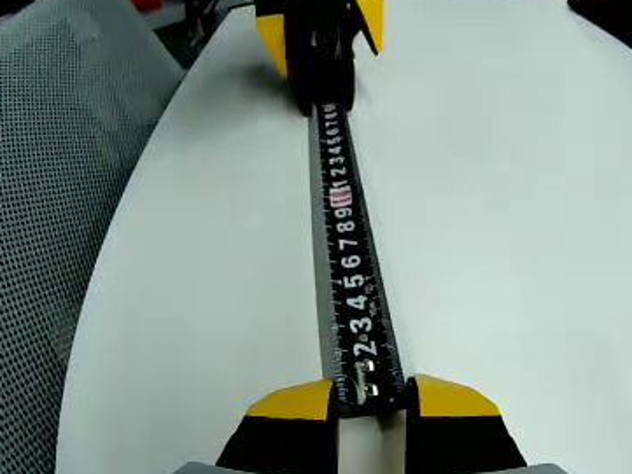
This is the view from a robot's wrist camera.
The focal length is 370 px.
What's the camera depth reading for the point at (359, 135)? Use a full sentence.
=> The camera sees the point at (359, 135) at a depth of 0.233 m.
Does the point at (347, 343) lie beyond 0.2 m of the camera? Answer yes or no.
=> No
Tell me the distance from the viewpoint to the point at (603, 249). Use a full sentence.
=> The distance between the lens and the point at (603, 249) is 0.151 m.
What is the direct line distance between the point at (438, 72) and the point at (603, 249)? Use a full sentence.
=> The point at (438, 72) and the point at (603, 249) sit about 0.205 m from each other.
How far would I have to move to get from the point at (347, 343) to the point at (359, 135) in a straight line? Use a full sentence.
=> The real-world distance between the point at (347, 343) and the point at (359, 135) is approximately 0.146 m.
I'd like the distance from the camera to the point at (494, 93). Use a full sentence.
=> The depth of the point at (494, 93) is 0.252 m.
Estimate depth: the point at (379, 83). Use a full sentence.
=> The point at (379, 83) sits 0.278 m from the camera.
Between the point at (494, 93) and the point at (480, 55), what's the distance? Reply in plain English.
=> Straight-line distance, the point at (494, 93) to the point at (480, 55): 0.083 m.
